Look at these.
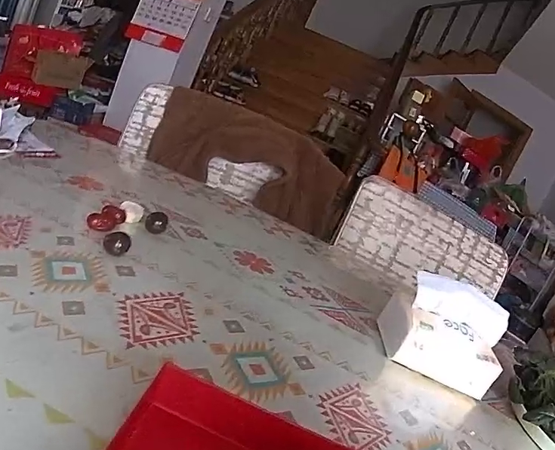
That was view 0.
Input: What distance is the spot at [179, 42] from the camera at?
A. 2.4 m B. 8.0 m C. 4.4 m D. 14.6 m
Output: A
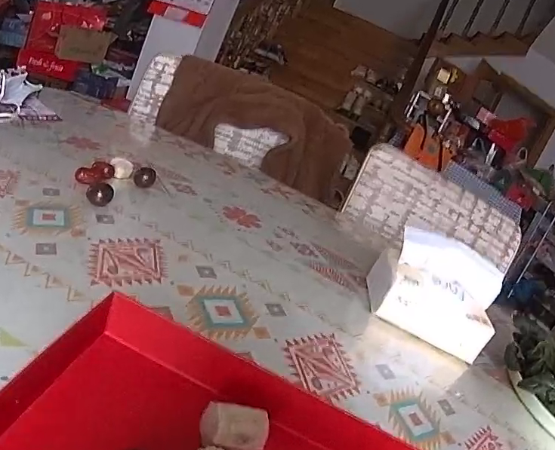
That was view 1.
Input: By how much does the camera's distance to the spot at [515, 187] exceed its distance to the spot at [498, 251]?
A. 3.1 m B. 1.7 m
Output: B
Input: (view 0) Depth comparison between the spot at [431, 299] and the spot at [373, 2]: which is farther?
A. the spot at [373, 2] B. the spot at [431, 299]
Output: A
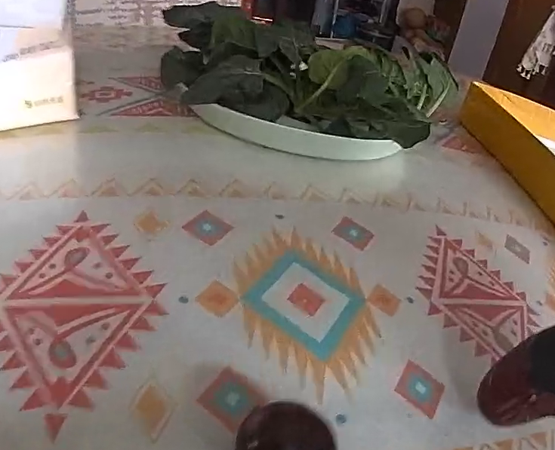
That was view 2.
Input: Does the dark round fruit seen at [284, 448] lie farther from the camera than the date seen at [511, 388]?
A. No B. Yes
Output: A
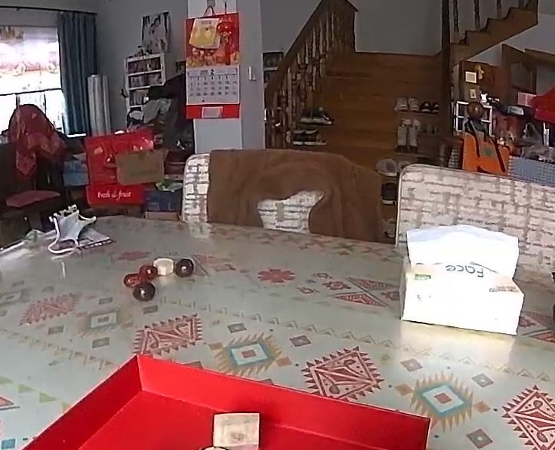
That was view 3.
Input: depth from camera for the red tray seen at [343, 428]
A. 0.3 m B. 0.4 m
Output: A
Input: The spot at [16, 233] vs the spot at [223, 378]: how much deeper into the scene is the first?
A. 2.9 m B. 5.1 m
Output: A
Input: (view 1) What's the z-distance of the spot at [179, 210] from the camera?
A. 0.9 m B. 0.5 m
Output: B
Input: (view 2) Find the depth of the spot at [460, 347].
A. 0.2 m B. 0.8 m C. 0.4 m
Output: A
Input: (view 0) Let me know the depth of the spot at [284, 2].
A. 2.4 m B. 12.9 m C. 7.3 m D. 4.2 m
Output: D
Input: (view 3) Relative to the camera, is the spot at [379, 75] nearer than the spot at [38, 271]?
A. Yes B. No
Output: B
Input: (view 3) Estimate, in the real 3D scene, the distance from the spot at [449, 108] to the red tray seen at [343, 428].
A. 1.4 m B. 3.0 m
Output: B
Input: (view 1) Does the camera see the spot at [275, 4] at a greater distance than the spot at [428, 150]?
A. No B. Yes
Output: B
